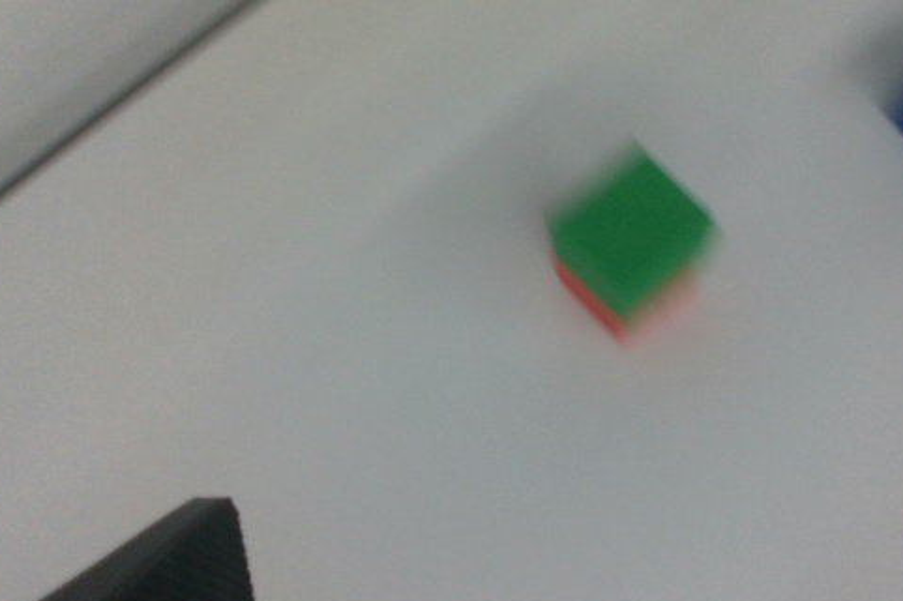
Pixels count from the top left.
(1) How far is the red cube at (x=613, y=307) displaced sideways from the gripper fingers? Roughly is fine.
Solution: Right: 3 centimetres
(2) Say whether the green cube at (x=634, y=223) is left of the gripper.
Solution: Nope
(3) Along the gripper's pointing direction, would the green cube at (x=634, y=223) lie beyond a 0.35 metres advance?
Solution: Nope
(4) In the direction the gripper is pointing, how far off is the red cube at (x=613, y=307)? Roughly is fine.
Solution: 26 centimetres
